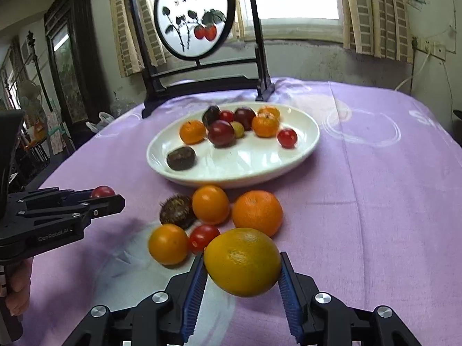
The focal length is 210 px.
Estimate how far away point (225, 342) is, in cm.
13.5
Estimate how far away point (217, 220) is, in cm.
21.0
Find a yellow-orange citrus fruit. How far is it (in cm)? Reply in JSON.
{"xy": [242, 262], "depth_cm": 9.6}
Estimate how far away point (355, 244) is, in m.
0.176
